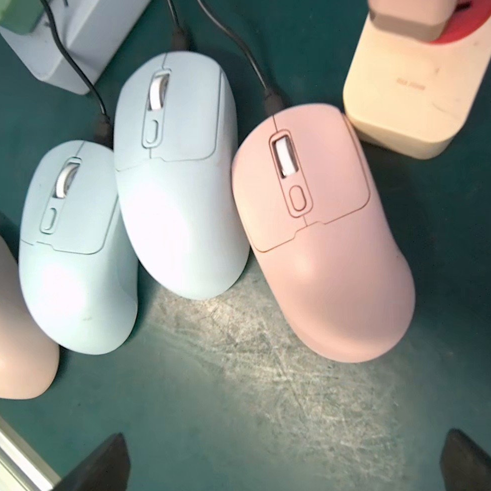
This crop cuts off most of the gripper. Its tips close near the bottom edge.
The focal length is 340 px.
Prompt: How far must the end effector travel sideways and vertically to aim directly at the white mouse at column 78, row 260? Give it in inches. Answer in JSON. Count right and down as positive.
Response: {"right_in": -3.8, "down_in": -0.8}

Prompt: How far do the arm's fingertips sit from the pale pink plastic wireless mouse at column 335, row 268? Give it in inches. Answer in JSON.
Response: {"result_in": 2.8}

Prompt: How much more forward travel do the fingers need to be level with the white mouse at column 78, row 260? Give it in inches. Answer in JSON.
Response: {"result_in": 3.4}

